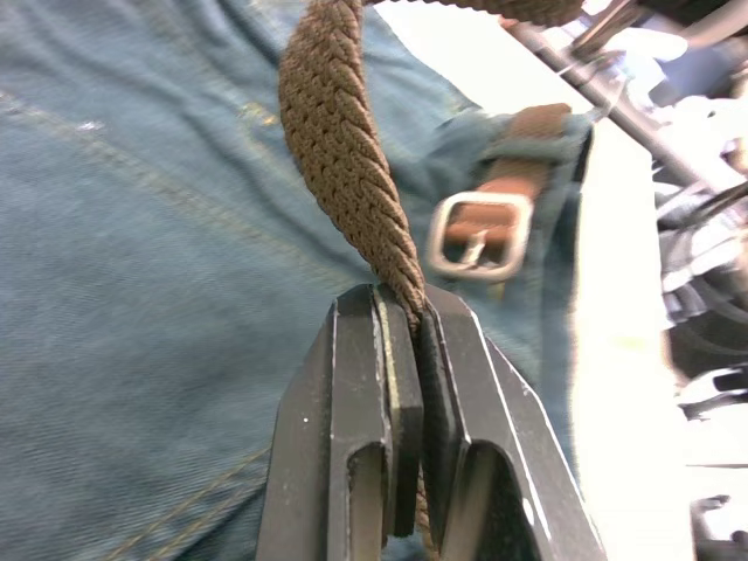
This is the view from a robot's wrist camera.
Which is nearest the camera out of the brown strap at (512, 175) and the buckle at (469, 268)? the buckle
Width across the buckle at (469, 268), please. around 1.8in
